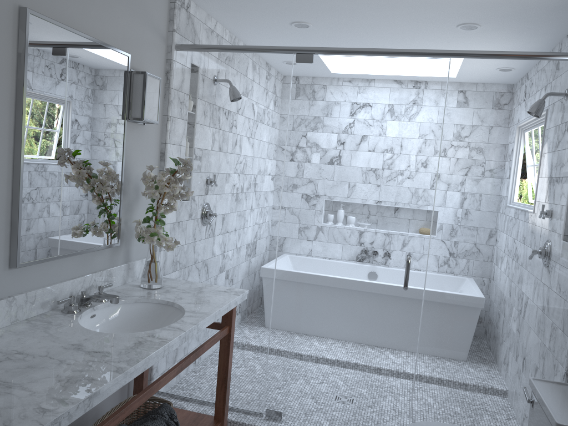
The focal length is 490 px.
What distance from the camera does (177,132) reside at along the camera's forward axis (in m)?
6.15

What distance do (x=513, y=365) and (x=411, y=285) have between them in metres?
1.54

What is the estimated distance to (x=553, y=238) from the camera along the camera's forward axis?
5.10 meters

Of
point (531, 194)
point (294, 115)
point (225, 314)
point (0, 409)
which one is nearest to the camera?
point (0, 409)

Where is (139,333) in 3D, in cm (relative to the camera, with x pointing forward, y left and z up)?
(193, 57, -47)

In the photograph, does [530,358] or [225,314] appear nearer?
[225,314]

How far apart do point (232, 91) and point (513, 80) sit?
13.5 ft

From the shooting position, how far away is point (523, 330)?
5070mm

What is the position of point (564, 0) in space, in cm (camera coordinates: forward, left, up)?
(253, -144, 109)

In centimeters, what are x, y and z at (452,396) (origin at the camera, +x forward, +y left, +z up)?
(494, -170, -184)

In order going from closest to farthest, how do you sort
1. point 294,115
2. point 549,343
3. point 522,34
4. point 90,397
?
point 90,397, point 522,34, point 549,343, point 294,115

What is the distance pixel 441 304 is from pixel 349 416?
72.4 inches

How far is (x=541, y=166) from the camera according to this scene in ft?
19.0

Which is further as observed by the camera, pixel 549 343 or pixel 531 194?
pixel 531 194

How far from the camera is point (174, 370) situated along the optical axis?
2039 millimetres

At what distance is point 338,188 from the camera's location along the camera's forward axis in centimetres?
696

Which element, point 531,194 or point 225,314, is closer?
point 225,314

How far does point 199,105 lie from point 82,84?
14.4ft

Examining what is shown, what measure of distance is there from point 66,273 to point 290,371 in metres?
3.35

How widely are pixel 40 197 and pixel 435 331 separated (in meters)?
4.65

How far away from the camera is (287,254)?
6.80m

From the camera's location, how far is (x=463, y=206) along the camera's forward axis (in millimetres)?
6665

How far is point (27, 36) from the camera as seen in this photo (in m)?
1.82
